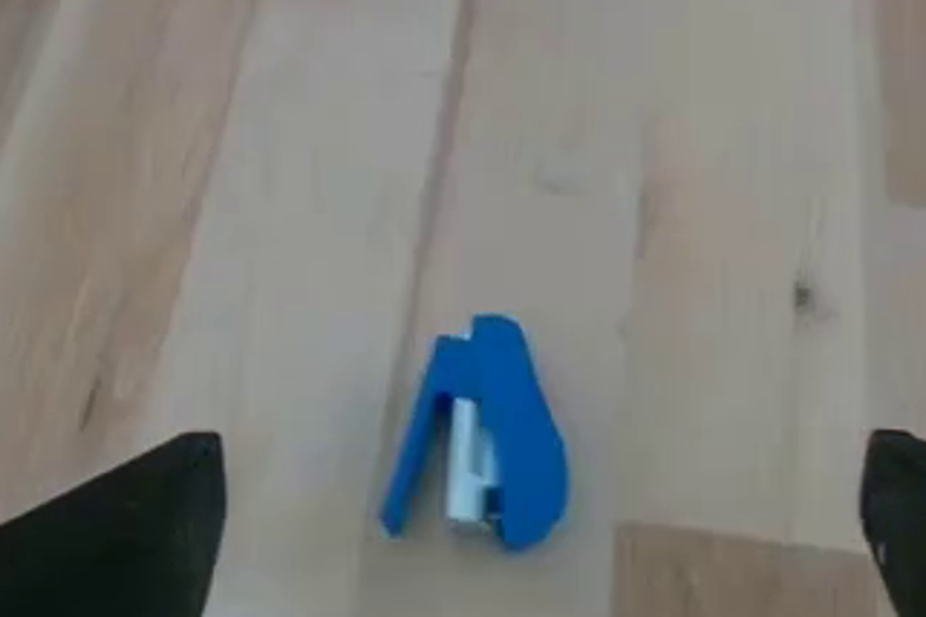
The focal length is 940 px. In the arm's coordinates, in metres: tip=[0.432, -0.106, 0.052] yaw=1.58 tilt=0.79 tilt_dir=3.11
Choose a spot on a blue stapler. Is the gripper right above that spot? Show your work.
Blue stapler: at (506, 456)
Where the gripper would land: (518, 544)
Error right in the image ~ -0.002 m
Error up in the image ~ 0.014 m
Image right, in the arm's axes = (cos(yaw), sin(yaw)) = (cos(1.58), sin(1.58)) = (-0.009, 1.000)
Image up, in the arm's axes = (-sin(yaw), cos(yaw)) = (-1.000, -0.009)
Move = error right * image right + error up * image up = -0.002 * (-0.009, 1.000) + 0.014 * (-1.000, -0.009) = (-0.014, -0.002) m
New position = tip + move = (0.432, -0.106) + (-0.014, -0.002) = (0.418, -0.108) m
Length of the move = sqrt((-0.014)**2 + (-0.002)**2) = 0.014 m
Lined up (within 0.02 m)? 0.014 < 0.02, so yes
